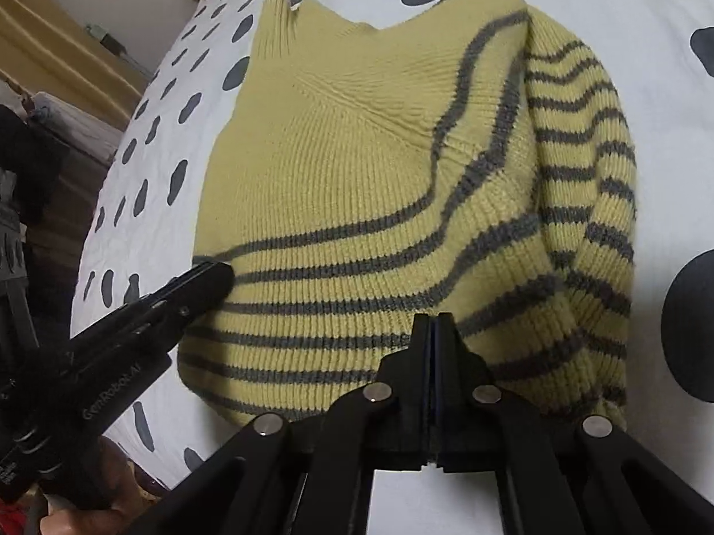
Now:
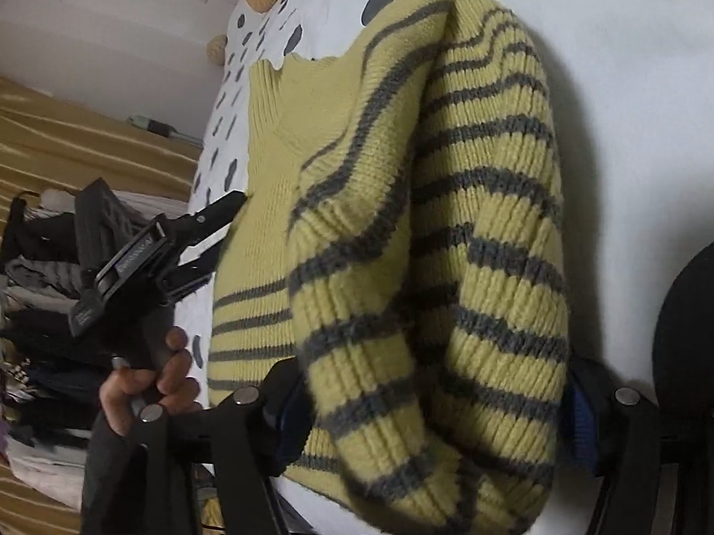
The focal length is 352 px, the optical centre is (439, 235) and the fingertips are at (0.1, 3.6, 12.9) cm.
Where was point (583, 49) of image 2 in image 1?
[631, 100]
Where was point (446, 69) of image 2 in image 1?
[533, 75]
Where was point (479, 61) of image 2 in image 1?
[559, 79]
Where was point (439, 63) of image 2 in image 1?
[526, 68]
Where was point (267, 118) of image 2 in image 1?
[275, 54]
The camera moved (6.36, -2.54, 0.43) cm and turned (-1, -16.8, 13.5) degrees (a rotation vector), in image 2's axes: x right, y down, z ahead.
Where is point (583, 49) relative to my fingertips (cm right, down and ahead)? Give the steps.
Same point in image 1: (631, 100)
Lens distortion: too large to triangulate
Depth ≈ 11.7 cm
Right of the camera ≈ 5.7 cm
Down from the camera ≈ -7.4 cm
From the fingertips = (right, down, depth) − fingertips = (5.7, -7.4, 11.7) − (0.1, 3.6, 12.9) = (5.6, -11.0, -1.2) cm
If I closed now, would that point be between the fingertips? no
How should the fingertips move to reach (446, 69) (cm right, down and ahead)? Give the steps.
Same point in image 1: (533, 75)
Lens distortion: large, but it mostly cancels out here
With the camera's turn undone = (533, 75) rotated by (1, 16.8, -13.5) degrees = (608, 15)
Shift in x = 608 − 446 = 162 px
Pixels from centre = 608 − 439 = 169 px
Depth = (focal length × move right − pixels from centre × move ahead) / shift = (352 × 6.36 − 169 × 0.43) / 162 = (2238.72 − 72.67) / 162 = 2166.05 / 162 = 13.4 cm
Right of the camera ≈ 0.3 cm
Down from the camera ≈ -6.9 cm
From the fingertips = (right, down, depth) − fingertips = (0.3, -6.9, 13.4) − (0.1, 3.6, 12.9) = (0.2, -10.5, 0.5) cm
If I closed now, would that point be between the fingertips? no
